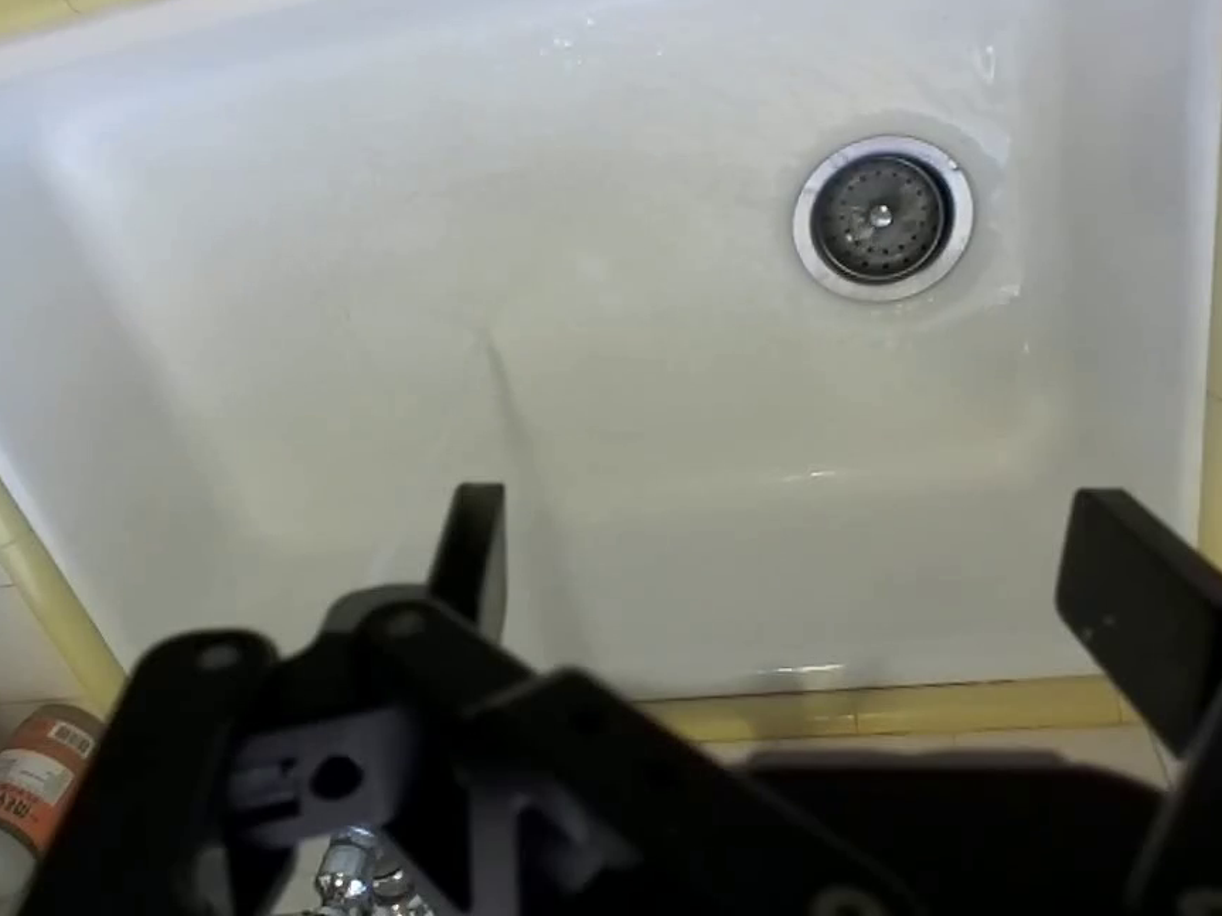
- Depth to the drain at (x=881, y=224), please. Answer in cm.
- Around 65.7 cm.
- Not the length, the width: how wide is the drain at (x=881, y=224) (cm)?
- Around 10.8 cm.
